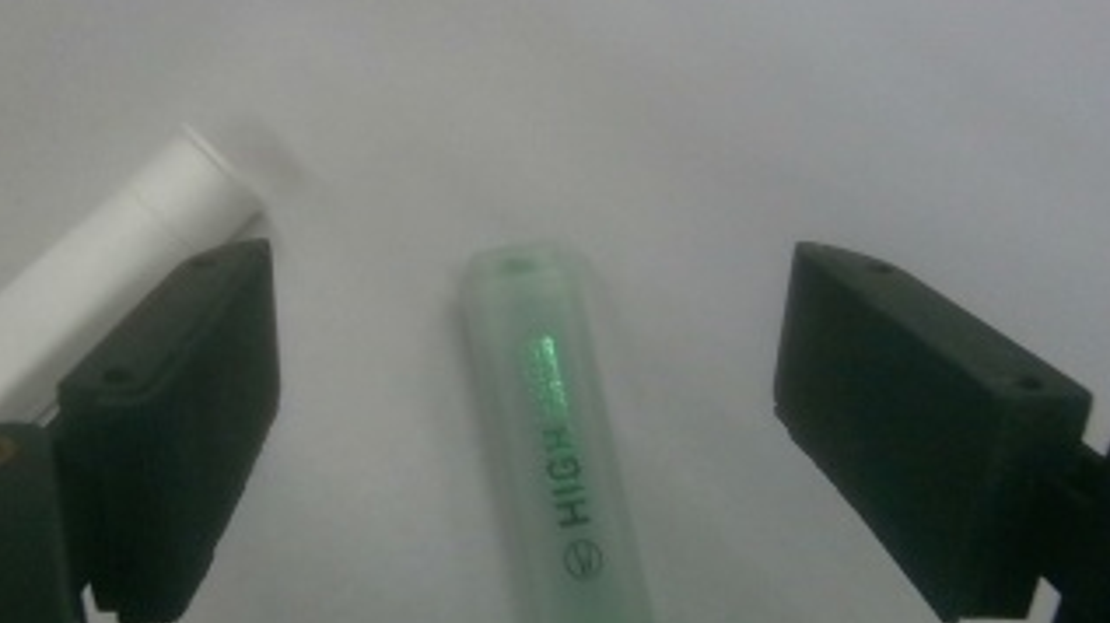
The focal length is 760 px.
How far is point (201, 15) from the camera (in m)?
0.20
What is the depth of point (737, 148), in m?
0.18
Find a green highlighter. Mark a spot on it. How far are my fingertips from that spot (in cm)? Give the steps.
Where the fingertips would meet: at (517, 293), depth ≈ 11.2 cm
Green highlighter: at (523, 278), depth ≈ 16.3 cm
Forward = object depth - fingertip depth = 16.3 - 11.2 = 5.1 cm
Right of the fingertips ≈ 0.5 cm
Down from the fingertips ≈ 0.0 cm
Distance = sqrt(forward^2 + right^2 + down^2) = sqrt(5.1^2 + 0.5^2 + 0.0^2) = 5.1 cm
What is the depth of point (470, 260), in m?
0.17
